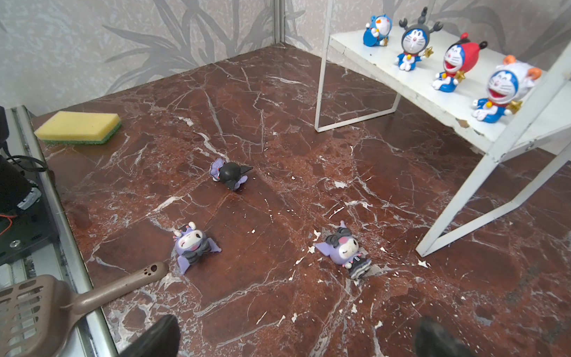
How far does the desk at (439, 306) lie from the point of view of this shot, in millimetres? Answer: ~258 mm
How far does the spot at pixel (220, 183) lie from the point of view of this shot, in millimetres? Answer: ~390 mm
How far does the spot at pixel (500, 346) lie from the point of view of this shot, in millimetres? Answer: ~232 mm
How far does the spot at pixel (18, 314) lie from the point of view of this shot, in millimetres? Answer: ~235 mm
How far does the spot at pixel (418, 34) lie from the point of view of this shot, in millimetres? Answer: ~261 mm
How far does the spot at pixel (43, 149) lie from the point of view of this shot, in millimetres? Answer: ~447 mm
